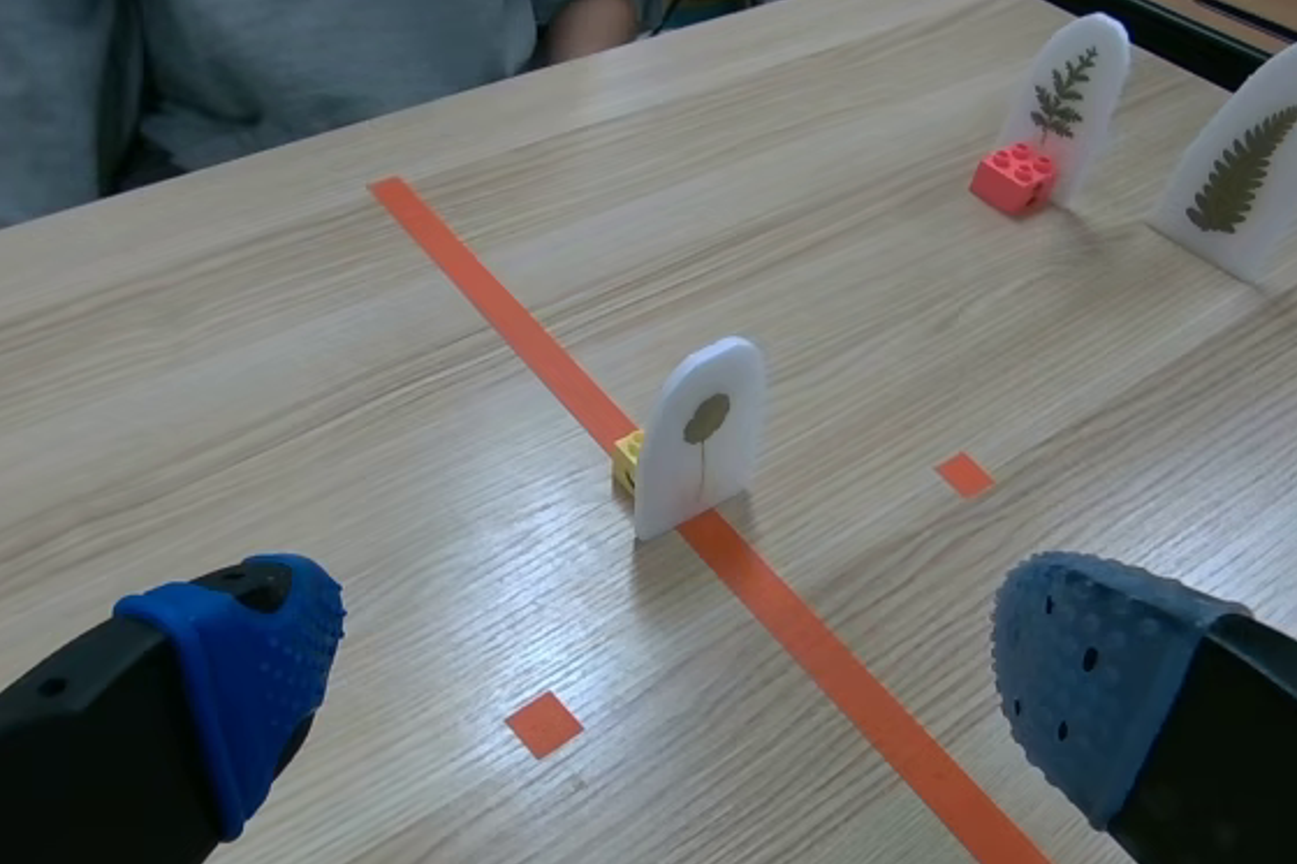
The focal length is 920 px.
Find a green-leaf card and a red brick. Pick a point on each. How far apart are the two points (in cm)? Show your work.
Green-leaf card: pixel (1068, 96), depth ≈ 46.1 cm
Red brick: pixel (1017, 179), depth ≈ 48.0 cm
Offset across the image ≈ 4.0 cm
Depth offset = 48.0 - 46.1 = 1.9 cm
Total distance = √(offset across the image² + depth offset²) = √(4.0² + 1.9²) = 4.4 cm
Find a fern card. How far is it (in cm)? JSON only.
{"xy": [1249, 160], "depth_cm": 43.4}
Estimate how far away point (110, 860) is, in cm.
8.0
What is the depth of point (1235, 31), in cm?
63.1
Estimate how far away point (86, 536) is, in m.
0.351
